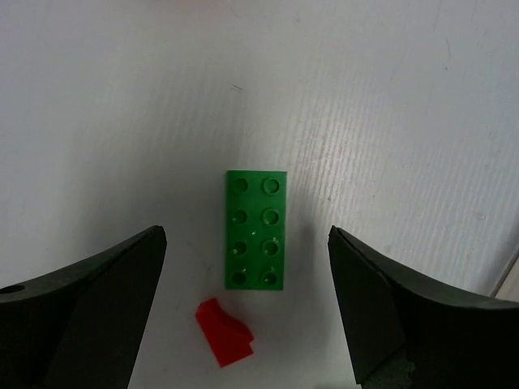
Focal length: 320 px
[request] How far is the fingertip position from the green lego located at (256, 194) in meters? A rough figure will do. Tell me briefly.
[reply] Distance is 0.03 meters.
